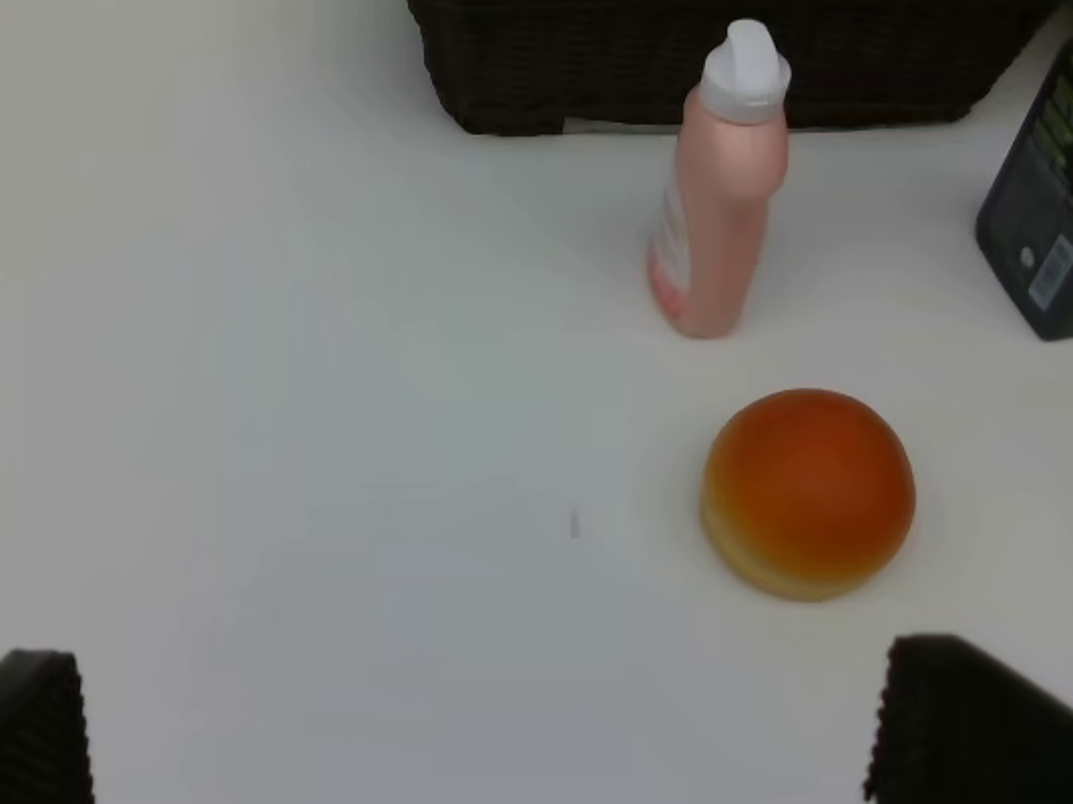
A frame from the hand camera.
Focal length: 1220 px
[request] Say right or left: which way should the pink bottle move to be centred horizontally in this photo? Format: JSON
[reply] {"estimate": "left"}
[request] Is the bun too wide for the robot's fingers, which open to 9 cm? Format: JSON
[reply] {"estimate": false}
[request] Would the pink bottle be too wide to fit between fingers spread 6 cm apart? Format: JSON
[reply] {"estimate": false}
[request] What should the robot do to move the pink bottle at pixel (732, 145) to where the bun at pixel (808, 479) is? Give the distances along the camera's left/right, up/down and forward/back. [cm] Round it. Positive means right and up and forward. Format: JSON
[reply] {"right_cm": 2, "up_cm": -11, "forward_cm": -2}
